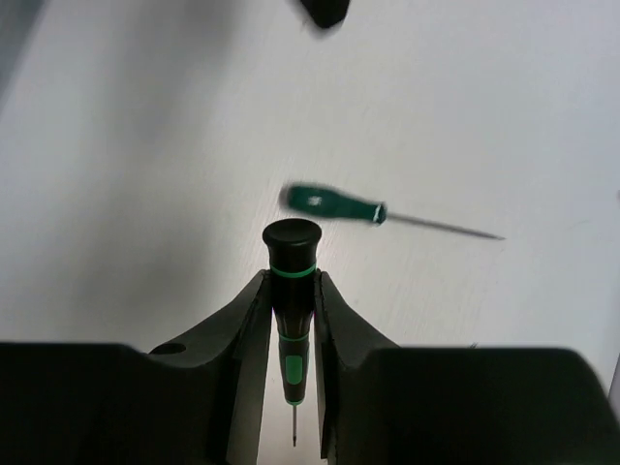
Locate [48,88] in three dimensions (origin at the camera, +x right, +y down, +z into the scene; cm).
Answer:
(-22.2, -12.7, 31.8)

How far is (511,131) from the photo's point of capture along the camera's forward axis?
418 millimetres

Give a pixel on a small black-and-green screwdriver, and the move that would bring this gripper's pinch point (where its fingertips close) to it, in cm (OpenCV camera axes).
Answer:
[290,254], offset (0.0, -1.1, -2.4)

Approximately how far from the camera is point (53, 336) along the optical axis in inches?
12.59

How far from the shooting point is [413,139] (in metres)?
0.392

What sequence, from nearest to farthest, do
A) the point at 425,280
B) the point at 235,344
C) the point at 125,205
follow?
the point at 235,344 < the point at 125,205 < the point at 425,280

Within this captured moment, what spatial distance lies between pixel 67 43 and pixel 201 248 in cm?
20.9

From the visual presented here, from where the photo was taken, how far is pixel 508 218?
41.7 centimetres

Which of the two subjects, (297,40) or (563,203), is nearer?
(297,40)

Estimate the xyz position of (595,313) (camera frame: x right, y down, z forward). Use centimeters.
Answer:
(33.8, 8.9, 44.5)

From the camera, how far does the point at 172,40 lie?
0.340 m

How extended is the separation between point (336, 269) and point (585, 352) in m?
0.323

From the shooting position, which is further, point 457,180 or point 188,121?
point 457,180

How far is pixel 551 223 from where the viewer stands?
0.430m

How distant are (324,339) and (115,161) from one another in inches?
12.40

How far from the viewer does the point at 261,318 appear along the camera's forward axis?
3.79 inches

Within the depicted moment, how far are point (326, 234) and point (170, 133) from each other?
0.563ft

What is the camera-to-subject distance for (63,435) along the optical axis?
0.029m
